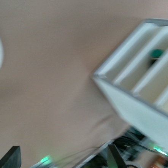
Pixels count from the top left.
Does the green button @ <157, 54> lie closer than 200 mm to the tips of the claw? No
